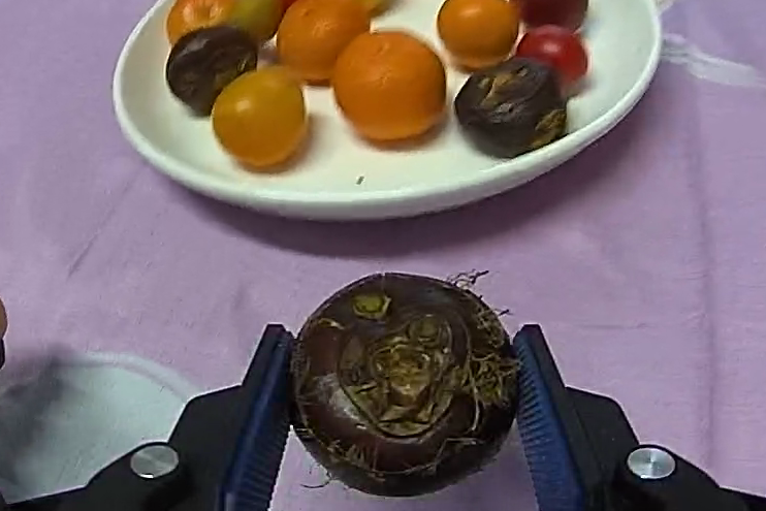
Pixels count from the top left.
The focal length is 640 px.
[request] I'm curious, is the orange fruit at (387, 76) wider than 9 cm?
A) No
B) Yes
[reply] A) No
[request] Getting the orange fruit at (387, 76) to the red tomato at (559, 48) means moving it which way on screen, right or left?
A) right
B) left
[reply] A) right
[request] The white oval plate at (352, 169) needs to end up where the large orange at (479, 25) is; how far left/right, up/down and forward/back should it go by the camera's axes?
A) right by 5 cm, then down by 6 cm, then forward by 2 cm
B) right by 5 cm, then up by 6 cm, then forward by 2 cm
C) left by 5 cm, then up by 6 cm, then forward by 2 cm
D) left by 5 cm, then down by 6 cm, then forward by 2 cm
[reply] B) right by 5 cm, then up by 6 cm, then forward by 2 cm
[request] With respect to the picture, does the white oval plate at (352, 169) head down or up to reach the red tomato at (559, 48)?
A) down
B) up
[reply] B) up
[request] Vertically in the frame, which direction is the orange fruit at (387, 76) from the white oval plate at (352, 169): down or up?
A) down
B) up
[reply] B) up
